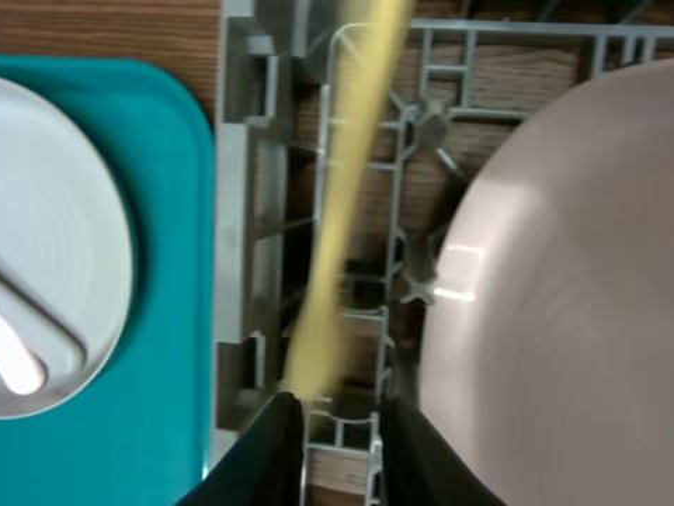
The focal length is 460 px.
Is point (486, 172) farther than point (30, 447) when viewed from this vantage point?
No

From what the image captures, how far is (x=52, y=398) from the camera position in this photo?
25.8 centimetres

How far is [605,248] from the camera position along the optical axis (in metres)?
0.20

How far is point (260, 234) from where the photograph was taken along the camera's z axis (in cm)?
14.7

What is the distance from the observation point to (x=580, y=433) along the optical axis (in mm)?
208

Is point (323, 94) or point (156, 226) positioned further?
point (156, 226)

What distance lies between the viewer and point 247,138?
0.428ft

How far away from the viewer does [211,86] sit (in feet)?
0.77

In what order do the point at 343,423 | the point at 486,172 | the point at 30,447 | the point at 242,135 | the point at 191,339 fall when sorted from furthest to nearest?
the point at 30,447 → the point at 191,339 → the point at 343,423 → the point at 486,172 → the point at 242,135

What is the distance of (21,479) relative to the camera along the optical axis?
28.4cm

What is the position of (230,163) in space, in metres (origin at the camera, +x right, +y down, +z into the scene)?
(-0.030, -0.026, 0.131)

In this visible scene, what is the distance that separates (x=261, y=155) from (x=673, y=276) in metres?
0.18

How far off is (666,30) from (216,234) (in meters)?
0.19

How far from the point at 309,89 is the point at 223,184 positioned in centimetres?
10.8

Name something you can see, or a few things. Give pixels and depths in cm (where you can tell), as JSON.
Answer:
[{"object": "yellow spoon", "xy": [341, 211]}, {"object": "pale pink plate", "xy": [611, 283], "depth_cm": 19.8}]

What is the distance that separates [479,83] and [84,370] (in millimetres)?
260

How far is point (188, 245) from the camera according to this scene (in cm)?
24.5

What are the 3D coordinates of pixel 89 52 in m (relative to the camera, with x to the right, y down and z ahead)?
(-0.133, -0.107, 0.243)
